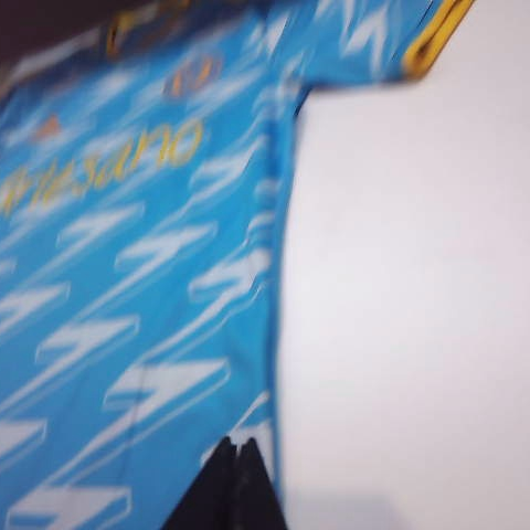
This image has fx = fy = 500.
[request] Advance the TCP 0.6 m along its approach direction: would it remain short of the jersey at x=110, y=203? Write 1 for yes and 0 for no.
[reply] 0
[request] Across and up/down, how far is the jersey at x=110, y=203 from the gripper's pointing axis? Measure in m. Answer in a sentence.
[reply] Move the gripper 0.160 m to the left and 0.109 m down.
